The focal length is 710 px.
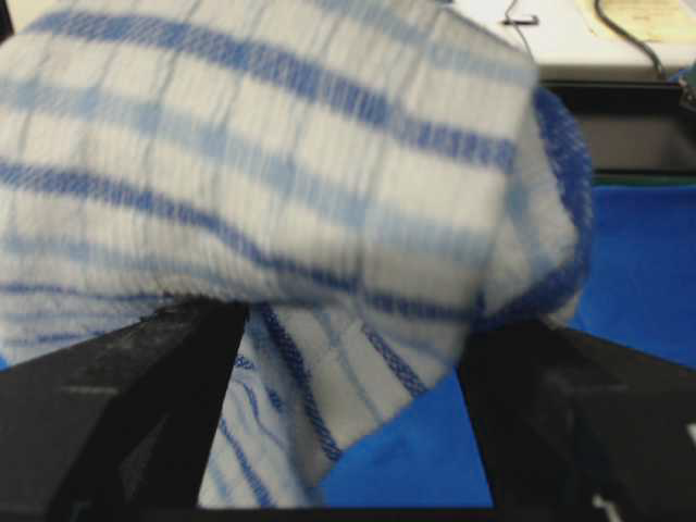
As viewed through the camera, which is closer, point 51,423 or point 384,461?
point 51,423

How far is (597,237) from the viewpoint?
0.569m

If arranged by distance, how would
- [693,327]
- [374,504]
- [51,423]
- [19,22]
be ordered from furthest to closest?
[19,22], [693,327], [374,504], [51,423]

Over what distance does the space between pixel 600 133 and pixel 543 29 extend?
35.4 centimetres

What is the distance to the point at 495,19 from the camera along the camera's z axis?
1.028 metres

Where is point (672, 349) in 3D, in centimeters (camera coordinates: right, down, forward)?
(22.4, 5.3, 48.1)

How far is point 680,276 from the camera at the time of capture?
0.536 meters

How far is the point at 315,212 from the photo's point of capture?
89 mm

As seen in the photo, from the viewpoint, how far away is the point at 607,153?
679 millimetres

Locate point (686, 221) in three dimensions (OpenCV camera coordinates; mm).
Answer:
(285, -42, 587)

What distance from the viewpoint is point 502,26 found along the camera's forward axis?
3.309 ft

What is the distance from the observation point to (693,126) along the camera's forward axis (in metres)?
0.721

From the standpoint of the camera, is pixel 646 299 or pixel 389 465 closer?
pixel 389 465

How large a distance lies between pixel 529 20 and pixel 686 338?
67.6cm

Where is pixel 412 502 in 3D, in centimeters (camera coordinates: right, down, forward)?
(3.8, 12.8, 39.0)

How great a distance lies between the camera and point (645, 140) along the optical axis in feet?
2.292

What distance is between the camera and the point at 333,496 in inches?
15.51

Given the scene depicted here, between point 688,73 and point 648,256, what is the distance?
0.319 metres

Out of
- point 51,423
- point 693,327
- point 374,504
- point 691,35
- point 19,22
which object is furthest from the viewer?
point 691,35

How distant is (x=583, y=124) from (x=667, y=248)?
0.208 m

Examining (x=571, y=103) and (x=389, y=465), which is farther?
(x=571, y=103)

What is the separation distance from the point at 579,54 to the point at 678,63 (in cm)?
12.5

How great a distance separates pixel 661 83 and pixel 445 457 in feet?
1.805
